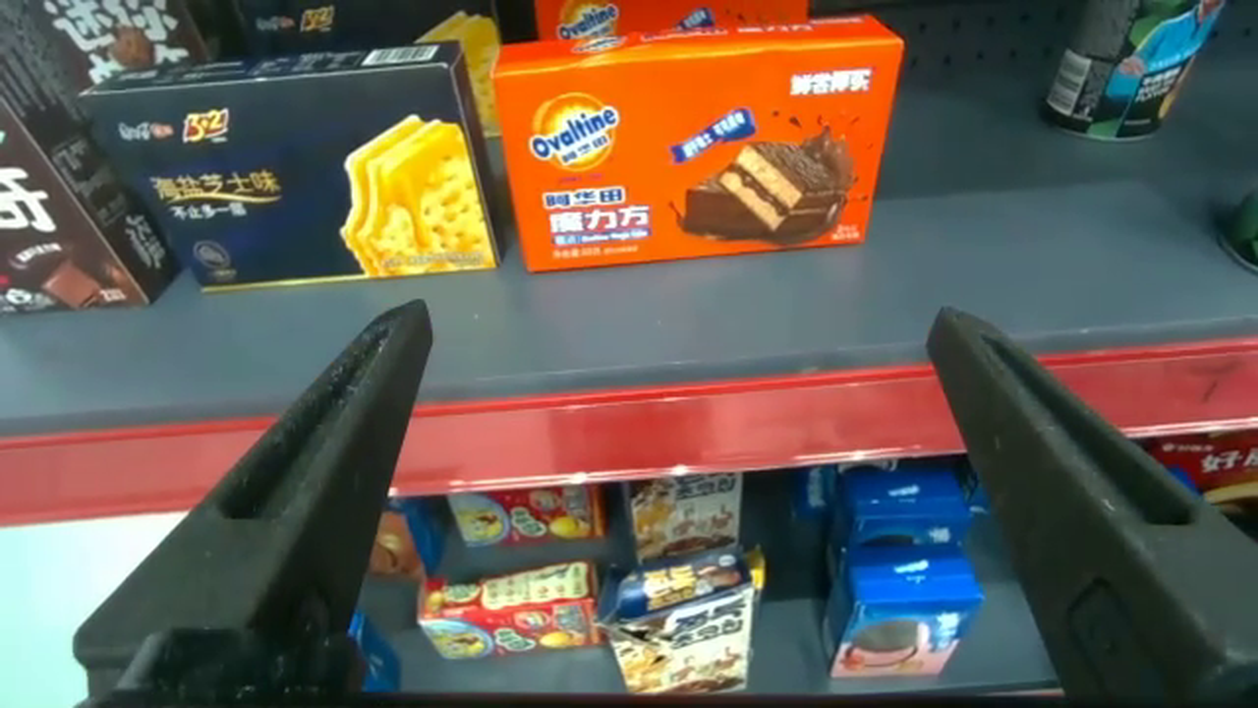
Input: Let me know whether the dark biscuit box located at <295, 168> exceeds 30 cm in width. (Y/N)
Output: N
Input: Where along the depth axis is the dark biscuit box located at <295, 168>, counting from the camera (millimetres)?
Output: 294 mm
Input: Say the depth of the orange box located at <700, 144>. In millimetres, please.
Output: 294 mm
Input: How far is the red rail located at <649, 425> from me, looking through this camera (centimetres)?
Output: 28 cm
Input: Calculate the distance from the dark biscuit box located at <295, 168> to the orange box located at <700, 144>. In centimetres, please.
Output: 19 cm
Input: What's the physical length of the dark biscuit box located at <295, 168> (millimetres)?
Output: 168 mm
